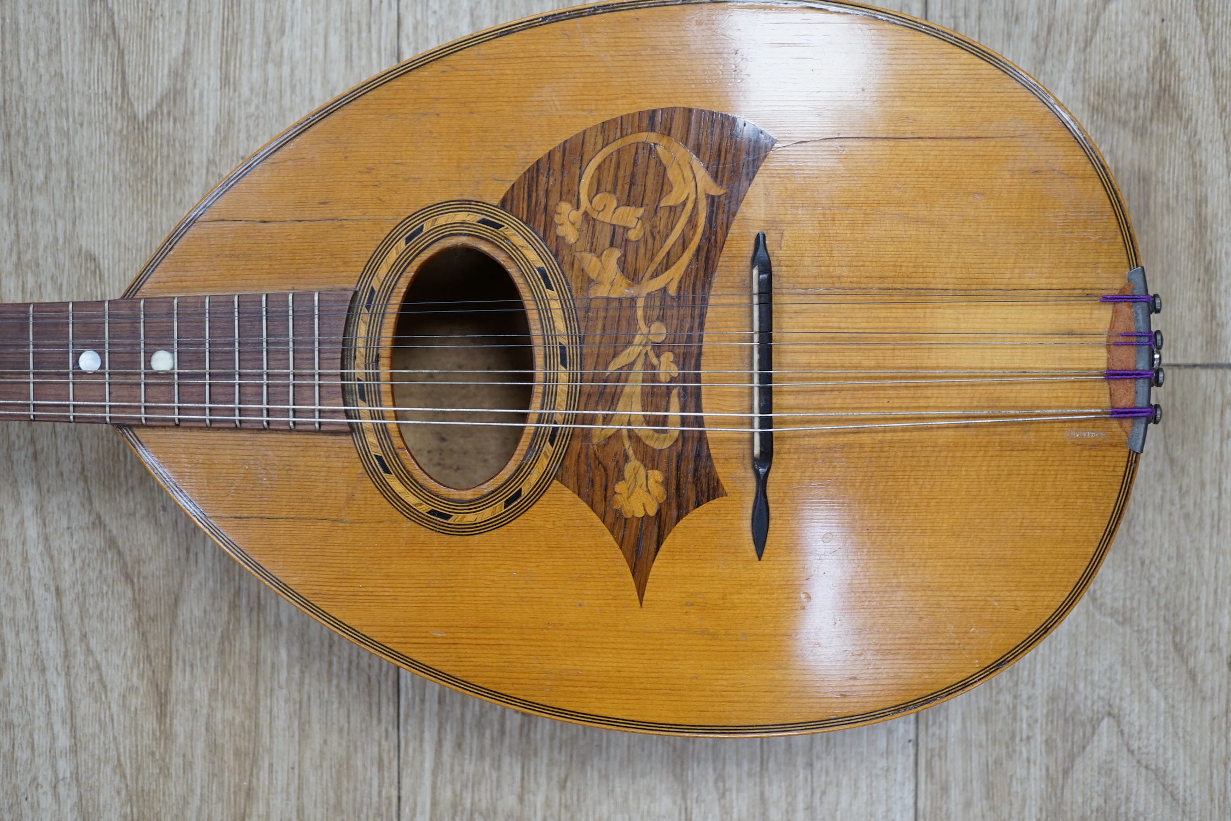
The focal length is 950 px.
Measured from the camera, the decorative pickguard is 25 cm away.
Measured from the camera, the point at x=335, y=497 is 26 cm away.
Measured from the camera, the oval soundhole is 29 cm away.
